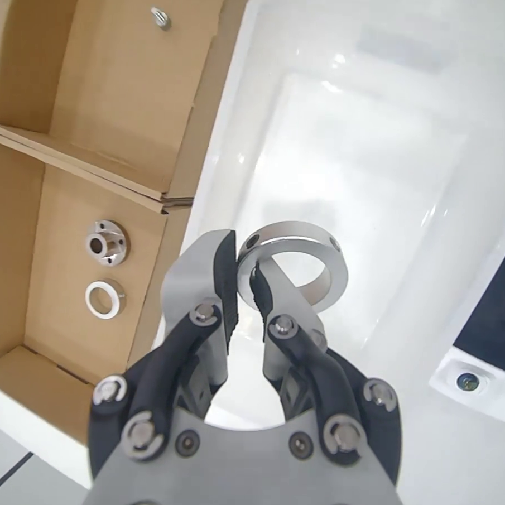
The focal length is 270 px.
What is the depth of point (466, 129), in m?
0.219
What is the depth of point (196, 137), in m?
0.251
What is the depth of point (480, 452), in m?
0.852
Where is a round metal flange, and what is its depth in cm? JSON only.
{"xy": [105, 242], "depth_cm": 30.0}
